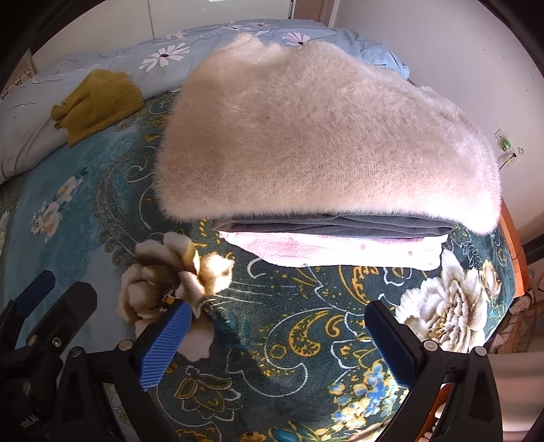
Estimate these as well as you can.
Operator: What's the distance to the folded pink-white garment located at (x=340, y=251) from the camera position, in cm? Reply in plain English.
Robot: Around 21.2 centimetres.
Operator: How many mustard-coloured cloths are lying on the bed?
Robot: There is one mustard-coloured cloth on the bed.
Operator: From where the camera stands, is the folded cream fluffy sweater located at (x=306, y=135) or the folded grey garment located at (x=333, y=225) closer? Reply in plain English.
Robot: I'd say the folded cream fluffy sweater.
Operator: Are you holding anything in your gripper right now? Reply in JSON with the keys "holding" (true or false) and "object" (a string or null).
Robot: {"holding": false, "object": null}
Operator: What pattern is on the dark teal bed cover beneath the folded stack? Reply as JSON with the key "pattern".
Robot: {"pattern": "large flowers with swirling scrolls"}
